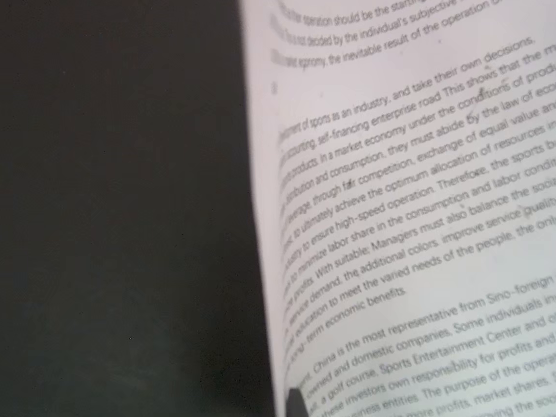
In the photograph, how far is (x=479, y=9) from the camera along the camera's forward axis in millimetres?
110

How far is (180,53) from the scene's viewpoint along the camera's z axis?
114 mm

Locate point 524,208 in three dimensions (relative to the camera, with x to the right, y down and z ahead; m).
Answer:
(0.080, 0.000, 0.105)

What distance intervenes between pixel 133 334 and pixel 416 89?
12.3 centimetres

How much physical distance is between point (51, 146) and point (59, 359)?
2.61 inches

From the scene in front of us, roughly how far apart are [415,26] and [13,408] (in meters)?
0.176

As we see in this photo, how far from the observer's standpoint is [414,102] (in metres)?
0.110

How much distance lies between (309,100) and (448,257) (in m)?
0.067

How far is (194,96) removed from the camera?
0.114 metres

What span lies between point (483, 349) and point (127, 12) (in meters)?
0.160

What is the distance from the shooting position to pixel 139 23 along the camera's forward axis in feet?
0.380

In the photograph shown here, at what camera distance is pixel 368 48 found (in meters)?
0.111

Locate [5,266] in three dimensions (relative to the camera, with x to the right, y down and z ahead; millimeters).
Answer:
(-89, 18, 107)

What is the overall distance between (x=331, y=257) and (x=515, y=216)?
6.1 cm

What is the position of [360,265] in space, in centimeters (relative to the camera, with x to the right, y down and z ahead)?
(2.8, 1.8, 10.9)

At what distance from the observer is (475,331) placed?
0.105 meters

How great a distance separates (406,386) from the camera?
106 millimetres

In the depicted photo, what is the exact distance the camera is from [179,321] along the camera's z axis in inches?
4.44
